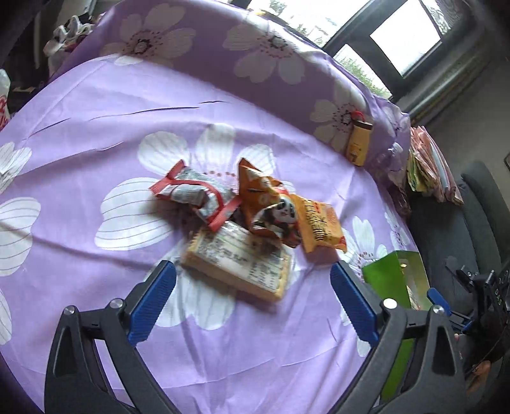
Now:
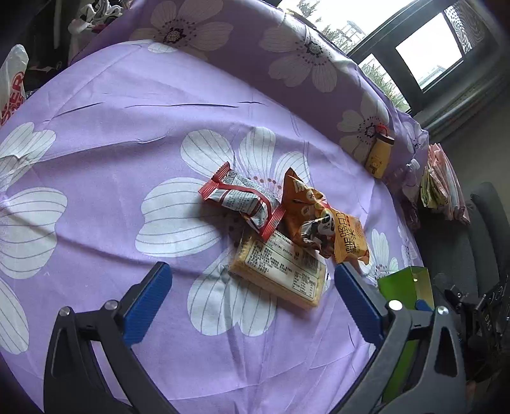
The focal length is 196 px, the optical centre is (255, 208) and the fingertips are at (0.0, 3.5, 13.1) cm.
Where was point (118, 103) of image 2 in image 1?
[84, 117]
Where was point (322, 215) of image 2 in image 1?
[277, 201]
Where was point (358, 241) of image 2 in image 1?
[331, 228]
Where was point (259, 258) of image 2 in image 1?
[209, 249]
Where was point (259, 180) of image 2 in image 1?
[216, 174]
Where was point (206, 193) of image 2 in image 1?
[157, 190]
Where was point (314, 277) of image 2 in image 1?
[276, 267]
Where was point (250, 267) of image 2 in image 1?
[199, 257]
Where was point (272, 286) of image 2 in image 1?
[227, 277]
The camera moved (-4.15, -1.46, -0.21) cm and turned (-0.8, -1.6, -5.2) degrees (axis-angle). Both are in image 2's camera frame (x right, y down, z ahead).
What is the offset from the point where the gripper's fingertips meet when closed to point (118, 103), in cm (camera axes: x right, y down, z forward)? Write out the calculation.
Match in image 1: (84, 117)
Lens distortion: too large to triangulate
Estimated depth ≈ 15.6 cm
Right of the camera ≈ -15.4 cm
Down from the camera ≈ -11.8 cm
From the fingertips = (right, down, depth) - fingertips = (-15.4, -11.8, 15.6) - (0.0, 3.5, 13.1) = (-15.4, -15.3, 2.5) cm
If I closed now, would that point be between the fingertips? no
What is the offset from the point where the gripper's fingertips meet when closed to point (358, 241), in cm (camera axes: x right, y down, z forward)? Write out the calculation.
Match in image 1: (331, 228)
Lens distortion: too large to triangulate
Estimated depth ≈ 24.7 cm
Right of the camera ≈ 14.7 cm
Down from the camera ≈ 4.7 cm
From the fingertips = (right, down, depth) - fingertips = (14.7, 4.7, 24.7) - (0.0, 3.5, 13.1) = (14.7, 1.2, 11.6) cm
If I closed now, would that point be between the fingertips? no
